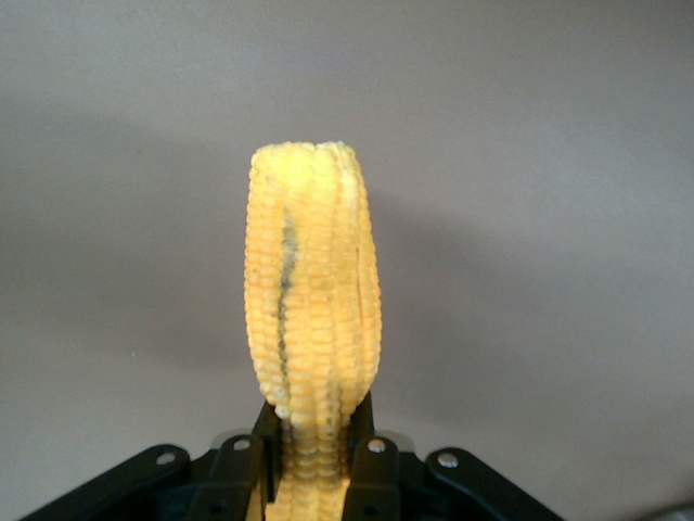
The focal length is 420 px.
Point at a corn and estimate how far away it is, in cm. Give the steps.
Position in the image: (311, 293)
Edge pixels: (249, 335), (380, 326)
Size in the image = sqrt((380 - 249)**2 + (335 - 326)**2) = 131 px
True size ~ 4.2 cm
Depth = focal length * true size / size in the image = 420 * 4.2 / 131 = 13.5 cm
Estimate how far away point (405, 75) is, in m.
0.27
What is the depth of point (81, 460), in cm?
32.7
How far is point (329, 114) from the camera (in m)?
0.27
